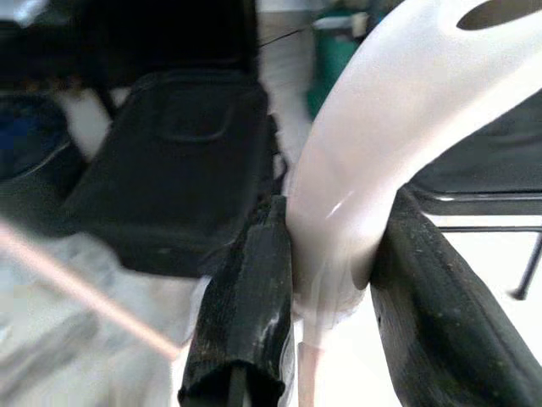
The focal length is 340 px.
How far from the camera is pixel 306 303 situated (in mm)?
86

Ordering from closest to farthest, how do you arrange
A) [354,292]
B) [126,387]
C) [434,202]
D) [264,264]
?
[264,264]
[354,292]
[434,202]
[126,387]

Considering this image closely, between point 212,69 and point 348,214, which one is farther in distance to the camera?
point 212,69

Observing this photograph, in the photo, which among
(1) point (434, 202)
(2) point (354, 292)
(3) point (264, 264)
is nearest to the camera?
(3) point (264, 264)

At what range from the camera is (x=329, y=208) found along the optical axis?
66mm

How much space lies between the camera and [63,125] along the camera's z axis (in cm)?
81.2

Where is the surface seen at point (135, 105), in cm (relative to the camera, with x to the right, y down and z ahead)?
(-33.5, -23.0, 83.7)

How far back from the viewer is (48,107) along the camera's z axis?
0.830 metres

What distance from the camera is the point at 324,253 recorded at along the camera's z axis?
0.234 feet

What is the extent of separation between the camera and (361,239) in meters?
0.068

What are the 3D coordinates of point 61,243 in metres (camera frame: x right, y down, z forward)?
(-0.562, 0.118, 0.908)

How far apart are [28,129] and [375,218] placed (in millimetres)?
969

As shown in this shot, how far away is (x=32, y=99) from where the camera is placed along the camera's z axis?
83.8 cm

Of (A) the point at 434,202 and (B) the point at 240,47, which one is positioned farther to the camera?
(B) the point at 240,47

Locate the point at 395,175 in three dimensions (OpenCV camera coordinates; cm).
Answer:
(2.2, -0.4, 6.2)

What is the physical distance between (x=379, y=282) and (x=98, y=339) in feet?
2.955

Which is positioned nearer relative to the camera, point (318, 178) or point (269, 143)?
point (318, 178)

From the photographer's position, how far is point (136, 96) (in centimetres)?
83.9

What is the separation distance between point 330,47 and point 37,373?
1088 millimetres

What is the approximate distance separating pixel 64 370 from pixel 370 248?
37.02 inches

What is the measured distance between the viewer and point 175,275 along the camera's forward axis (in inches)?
32.25

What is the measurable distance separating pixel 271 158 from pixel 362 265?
2.402 ft

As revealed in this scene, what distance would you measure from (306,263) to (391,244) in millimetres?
19
